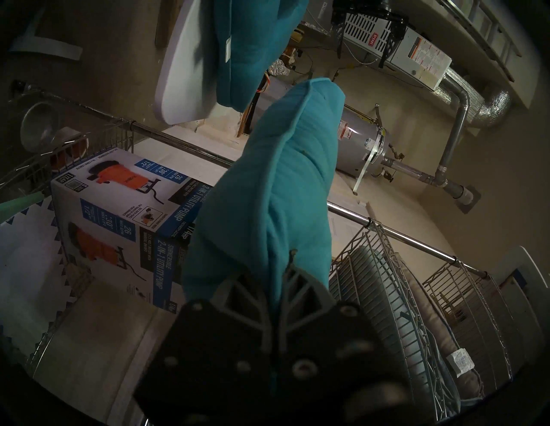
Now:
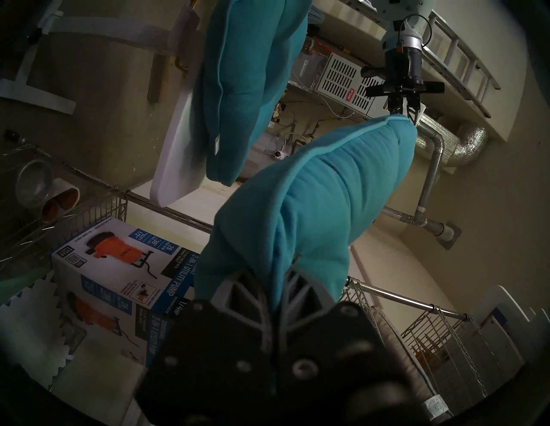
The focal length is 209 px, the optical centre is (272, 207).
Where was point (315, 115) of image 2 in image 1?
[334, 63]
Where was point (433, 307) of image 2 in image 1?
[455, 259]
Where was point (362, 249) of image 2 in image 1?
[378, 206]
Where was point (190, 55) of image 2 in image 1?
out of view
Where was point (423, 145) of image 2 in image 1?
[448, 101]
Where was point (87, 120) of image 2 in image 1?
[93, 66]
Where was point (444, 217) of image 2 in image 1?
[464, 180]
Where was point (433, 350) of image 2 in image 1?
[448, 309]
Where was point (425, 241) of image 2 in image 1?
[443, 203]
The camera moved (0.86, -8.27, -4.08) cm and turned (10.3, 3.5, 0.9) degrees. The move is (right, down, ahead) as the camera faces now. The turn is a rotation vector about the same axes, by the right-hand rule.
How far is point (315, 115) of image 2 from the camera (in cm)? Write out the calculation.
Match in image 1: (334, 63)
Lens distortion: too large to triangulate
Estimated depth ≈ 236.3 cm
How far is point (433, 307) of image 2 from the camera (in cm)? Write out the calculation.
Match in image 1: (455, 259)
Lens distortion: too large to triangulate
Estimated depth ≈ 65.4 cm
